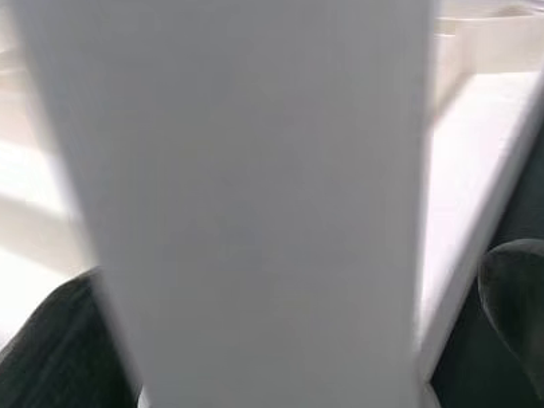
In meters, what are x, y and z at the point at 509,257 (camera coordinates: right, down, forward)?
(0.040, 0.009, 0.089)

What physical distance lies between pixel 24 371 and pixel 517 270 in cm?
7.4

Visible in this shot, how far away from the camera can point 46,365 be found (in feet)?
0.207

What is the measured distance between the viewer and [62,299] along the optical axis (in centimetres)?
7.0

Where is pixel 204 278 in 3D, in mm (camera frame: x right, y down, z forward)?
(-7, 8, 58)

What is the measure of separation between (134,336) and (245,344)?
0.054ft

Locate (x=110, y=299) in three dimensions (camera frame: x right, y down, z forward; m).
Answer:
(-0.021, 0.012, 0.070)

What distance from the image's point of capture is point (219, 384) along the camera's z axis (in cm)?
6.1

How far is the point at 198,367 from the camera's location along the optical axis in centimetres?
6.1

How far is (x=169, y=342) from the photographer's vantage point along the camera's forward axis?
63 mm

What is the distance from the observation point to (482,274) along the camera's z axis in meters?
0.096

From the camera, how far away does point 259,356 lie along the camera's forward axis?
2.35 inches

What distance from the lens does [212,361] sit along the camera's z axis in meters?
0.060

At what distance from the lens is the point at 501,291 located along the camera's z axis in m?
0.091
